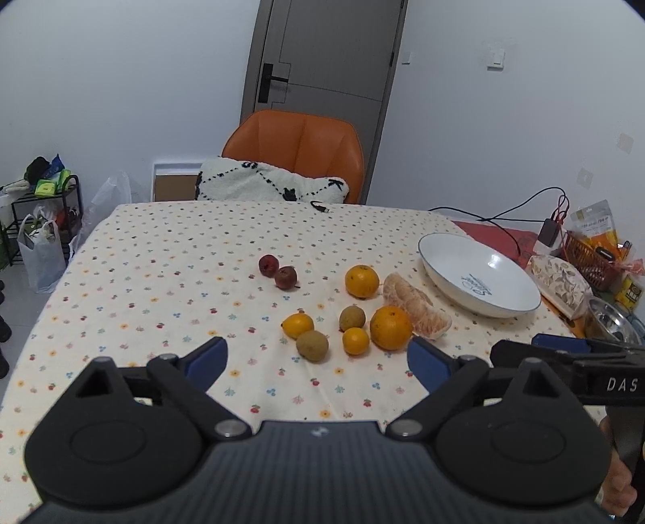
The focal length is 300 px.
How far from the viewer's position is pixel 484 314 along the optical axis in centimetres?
34.0

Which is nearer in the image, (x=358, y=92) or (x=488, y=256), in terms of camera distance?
(x=488, y=256)

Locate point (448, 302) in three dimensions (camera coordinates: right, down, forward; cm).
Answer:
(17.5, 4.5, 37.5)

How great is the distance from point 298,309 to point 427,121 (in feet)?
4.868

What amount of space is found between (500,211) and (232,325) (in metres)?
1.142

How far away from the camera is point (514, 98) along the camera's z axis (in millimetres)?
854

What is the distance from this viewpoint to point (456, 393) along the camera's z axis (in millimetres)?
73

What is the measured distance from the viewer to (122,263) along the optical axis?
0.325 meters

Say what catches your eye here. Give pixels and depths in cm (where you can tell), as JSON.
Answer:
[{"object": "patterned box", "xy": [560, 280], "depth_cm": 40.9}, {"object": "steel bowl", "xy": [609, 323]}, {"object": "white empty plate", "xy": [452, 282]}, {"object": "orange chair", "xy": [298, 145], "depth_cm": 99.8}]

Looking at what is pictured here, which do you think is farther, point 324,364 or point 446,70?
point 446,70

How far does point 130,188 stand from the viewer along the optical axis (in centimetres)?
133.0

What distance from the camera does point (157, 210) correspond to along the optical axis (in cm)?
46.8

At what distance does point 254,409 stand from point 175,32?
5.969ft

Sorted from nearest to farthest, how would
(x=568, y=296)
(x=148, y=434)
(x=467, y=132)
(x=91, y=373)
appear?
1. (x=148, y=434)
2. (x=91, y=373)
3. (x=568, y=296)
4. (x=467, y=132)

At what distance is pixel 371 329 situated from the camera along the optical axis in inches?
11.31

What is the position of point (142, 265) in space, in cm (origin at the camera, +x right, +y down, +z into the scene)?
(-22.2, -0.5, 33.1)

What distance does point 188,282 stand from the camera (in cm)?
32.1

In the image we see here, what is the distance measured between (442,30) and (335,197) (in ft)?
4.052
